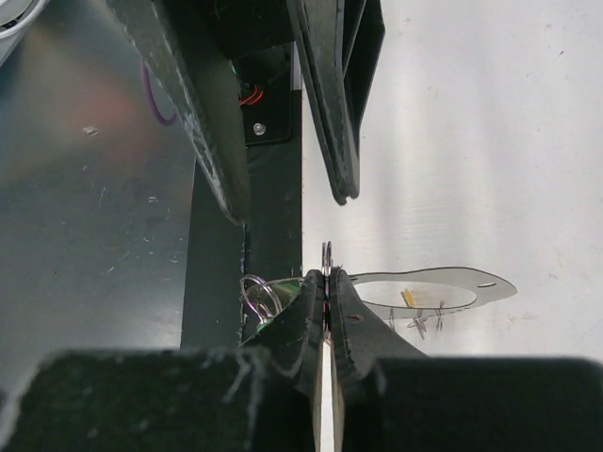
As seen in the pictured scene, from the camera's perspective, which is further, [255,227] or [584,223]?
[255,227]

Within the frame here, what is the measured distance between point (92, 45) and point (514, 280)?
0.607m

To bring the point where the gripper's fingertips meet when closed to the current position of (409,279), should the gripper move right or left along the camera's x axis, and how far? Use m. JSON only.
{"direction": "right", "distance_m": 0.091}

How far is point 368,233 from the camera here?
0.397 m

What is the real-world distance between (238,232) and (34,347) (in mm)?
267

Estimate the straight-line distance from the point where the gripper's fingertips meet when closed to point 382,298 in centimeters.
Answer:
24.2

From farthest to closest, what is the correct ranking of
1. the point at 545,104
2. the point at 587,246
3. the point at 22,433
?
the point at 545,104 > the point at 587,246 > the point at 22,433

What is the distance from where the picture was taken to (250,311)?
0.411 m

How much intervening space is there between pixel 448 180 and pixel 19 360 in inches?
19.80

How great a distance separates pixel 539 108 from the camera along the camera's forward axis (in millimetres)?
382

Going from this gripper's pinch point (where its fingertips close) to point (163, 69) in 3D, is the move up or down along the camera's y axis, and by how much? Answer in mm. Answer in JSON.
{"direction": "up", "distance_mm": 66}

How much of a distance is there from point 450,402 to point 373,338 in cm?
5.5

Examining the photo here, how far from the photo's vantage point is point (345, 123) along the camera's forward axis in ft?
0.413

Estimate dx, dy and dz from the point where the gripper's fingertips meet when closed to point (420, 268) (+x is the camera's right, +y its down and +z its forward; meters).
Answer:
(0.102, 0.021, 0.224)

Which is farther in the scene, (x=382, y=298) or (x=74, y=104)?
(x=74, y=104)

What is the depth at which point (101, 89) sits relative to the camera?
552mm

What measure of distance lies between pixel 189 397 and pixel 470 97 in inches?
17.35

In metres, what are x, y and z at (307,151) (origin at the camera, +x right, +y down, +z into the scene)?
(0.008, -0.081, 0.441)

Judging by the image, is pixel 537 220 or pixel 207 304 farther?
pixel 207 304

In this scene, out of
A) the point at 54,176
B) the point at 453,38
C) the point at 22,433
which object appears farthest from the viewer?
the point at 54,176

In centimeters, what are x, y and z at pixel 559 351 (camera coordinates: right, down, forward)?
(21.6, 10.6, 32.2)

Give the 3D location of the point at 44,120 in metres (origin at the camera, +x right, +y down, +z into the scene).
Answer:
(-0.340, -0.141, 0.566)

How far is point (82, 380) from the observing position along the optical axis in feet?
0.108

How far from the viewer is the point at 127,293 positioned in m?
0.456

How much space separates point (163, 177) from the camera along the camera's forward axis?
485 millimetres

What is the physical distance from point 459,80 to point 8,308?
56.9cm

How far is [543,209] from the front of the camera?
0.356 m
